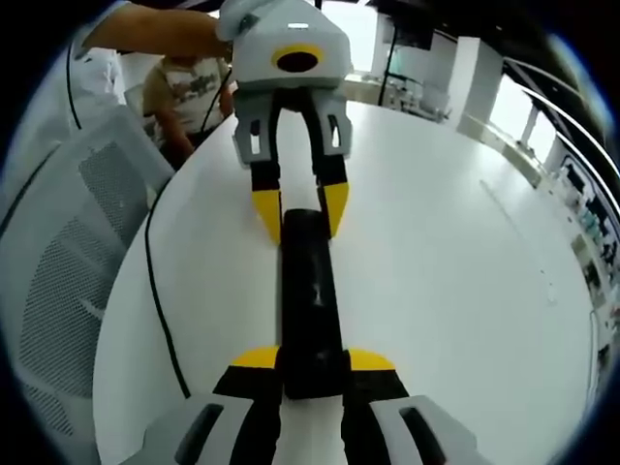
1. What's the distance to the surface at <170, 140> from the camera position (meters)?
0.649 meters.
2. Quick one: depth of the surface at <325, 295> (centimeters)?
13.6 centimeters.
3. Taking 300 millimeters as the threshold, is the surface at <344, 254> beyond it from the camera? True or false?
False.
